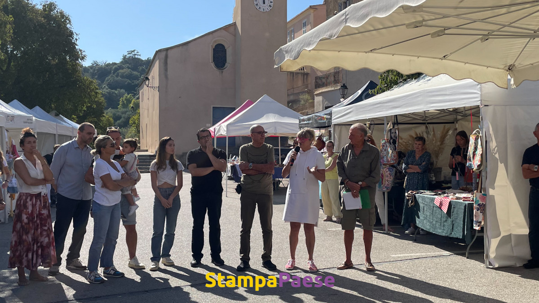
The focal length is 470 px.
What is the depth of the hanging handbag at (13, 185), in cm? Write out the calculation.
Edge pixels: (12, 176), (12, 193)
True span ≈ 29.6 cm
Apparent span = 193 − 176 = 17 px
Depth = focal length × true span / apparent span = 470 × 29.6 / 17 = 818.4 cm
